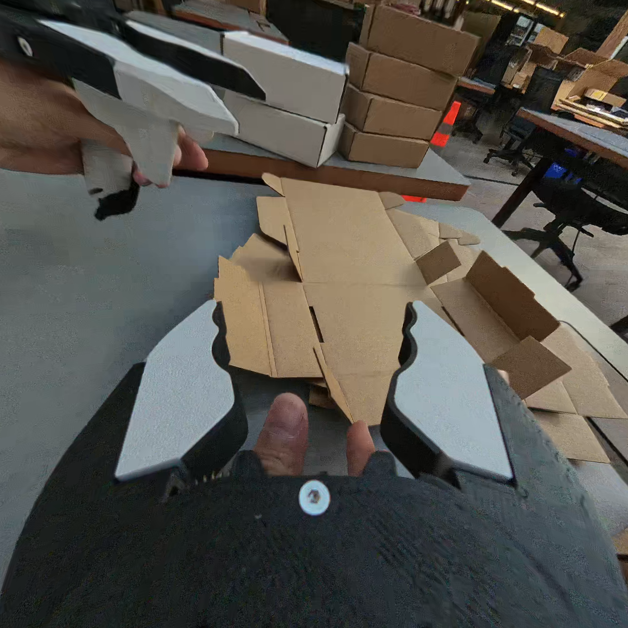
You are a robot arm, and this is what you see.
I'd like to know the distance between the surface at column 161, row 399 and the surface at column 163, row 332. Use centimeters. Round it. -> roughly 15 centimeters
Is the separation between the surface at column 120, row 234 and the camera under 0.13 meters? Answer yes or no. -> no
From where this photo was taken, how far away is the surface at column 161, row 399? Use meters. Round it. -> roughly 0.07 meters
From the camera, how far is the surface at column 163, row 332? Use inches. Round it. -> roughly 8 inches
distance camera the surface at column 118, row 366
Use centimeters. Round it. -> roughly 18 centimeters
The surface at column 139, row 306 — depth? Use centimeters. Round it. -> roughly 21 centimeters
